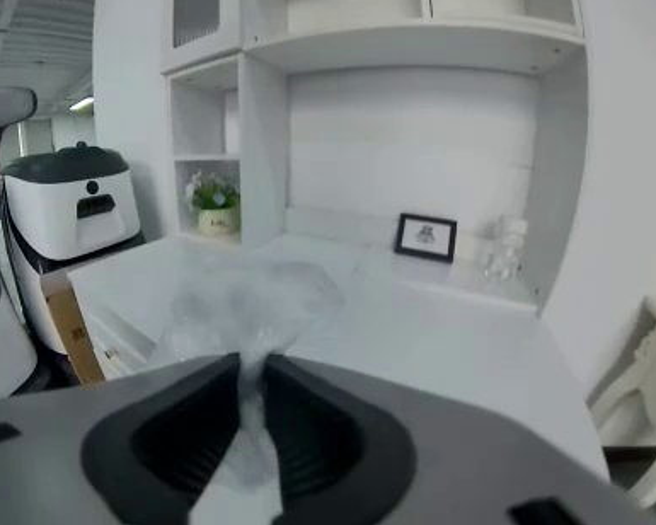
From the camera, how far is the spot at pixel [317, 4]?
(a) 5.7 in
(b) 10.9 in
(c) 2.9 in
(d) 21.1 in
(d) 21.1 in
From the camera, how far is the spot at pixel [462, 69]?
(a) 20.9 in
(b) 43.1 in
(a) 20.9 in
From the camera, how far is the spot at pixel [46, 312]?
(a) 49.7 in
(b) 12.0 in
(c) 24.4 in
(c) 24.4 in
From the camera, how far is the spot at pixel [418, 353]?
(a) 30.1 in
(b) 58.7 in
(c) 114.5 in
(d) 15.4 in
(d) 15.4 in
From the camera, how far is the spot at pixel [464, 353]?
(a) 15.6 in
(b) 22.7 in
(a) 15.6 in
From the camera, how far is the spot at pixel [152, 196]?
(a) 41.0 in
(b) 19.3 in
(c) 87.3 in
(a) 41.0 in
